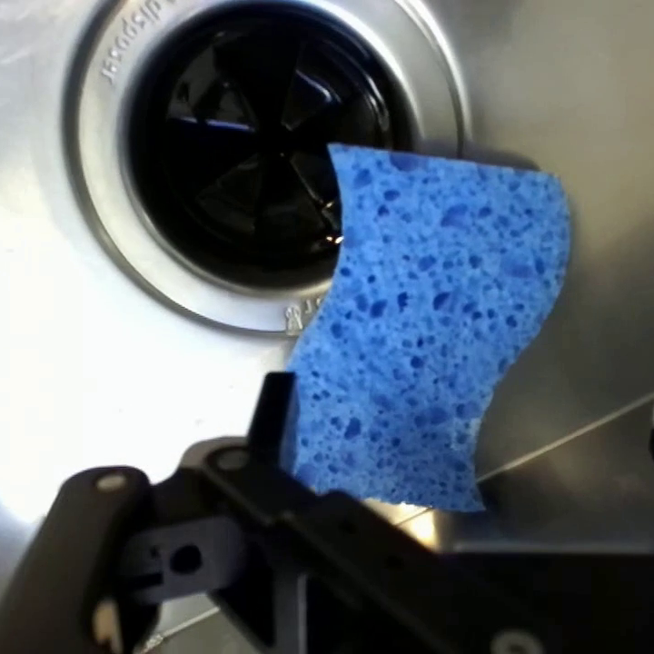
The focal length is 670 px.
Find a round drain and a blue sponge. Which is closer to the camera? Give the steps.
Round drain: pixel (269, 87), depth ≈ 22.3 cm
Blue sponge: pixel (450, 269), depth ≈ 19.6 cm
Compare the depths: 19.6 < 22.3
Closer to the camera: blue sponge
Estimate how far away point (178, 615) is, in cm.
26.3
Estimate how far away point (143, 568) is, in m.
0.11
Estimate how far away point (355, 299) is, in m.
0.20
